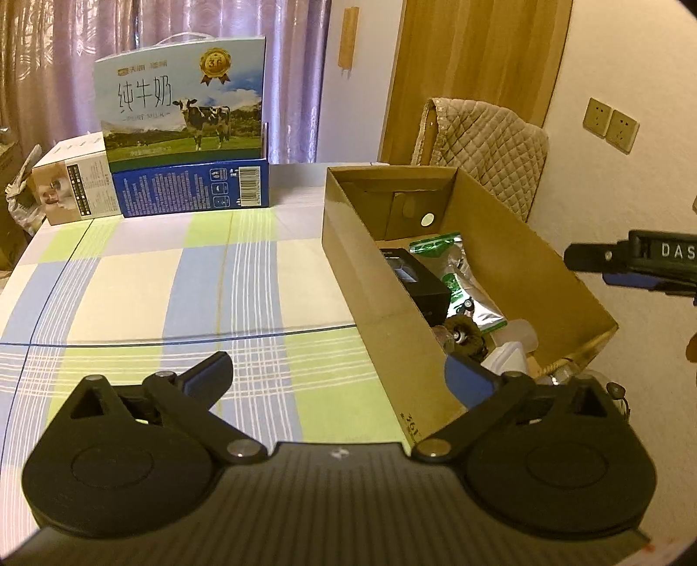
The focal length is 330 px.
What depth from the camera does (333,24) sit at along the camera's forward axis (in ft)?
3.284

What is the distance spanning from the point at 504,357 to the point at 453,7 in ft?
2.329

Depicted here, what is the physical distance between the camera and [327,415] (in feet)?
0.970

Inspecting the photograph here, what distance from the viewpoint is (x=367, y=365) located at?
345 mm

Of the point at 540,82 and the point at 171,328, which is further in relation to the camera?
the point at 540,82

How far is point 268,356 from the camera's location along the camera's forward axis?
0.339 metres

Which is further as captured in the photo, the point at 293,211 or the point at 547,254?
the point at 293,211

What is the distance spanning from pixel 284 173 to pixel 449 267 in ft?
1.363

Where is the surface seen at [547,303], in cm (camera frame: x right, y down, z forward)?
(24.9, 3.3, 33.3)

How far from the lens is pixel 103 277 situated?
0.385m

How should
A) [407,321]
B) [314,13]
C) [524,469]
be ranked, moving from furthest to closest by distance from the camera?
[314,13] → [407,321] → [524,469]

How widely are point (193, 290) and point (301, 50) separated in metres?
1.231

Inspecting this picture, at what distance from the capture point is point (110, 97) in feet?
1.141

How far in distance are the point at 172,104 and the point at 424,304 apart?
1.463ft

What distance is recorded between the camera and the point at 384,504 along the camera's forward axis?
0.045 metres

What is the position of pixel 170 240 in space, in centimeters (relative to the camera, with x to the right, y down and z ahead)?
(-26.7, -5.6, 46.1)

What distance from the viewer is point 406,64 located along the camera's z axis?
1.937ft

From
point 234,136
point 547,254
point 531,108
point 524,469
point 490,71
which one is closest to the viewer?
point 524,469

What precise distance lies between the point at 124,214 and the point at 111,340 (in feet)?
0.907

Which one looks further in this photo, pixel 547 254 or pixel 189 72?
pixel 189 72

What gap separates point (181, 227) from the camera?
0.487 meters

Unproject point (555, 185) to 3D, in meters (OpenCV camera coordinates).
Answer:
(0.615, -0.258, 0.756)

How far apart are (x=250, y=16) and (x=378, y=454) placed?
152.7 centimetres
